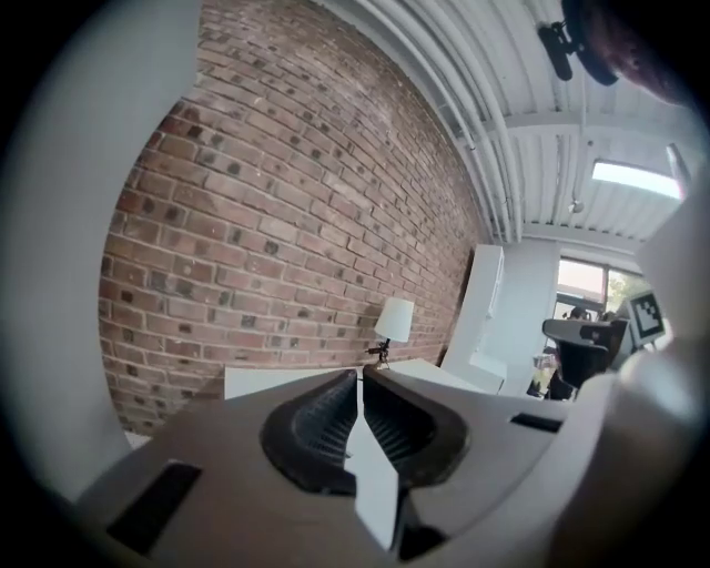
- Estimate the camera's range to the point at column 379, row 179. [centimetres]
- I'd say 64.8 cm.
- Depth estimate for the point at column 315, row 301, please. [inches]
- The depth is 22.6 in.
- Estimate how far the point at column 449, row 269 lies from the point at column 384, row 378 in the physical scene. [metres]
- I get 1.377 m.
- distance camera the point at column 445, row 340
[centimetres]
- About 150.6 cm from the camera.
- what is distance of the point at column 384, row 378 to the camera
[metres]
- It's about 0.087 m away.
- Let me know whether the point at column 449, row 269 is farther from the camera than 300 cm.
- No
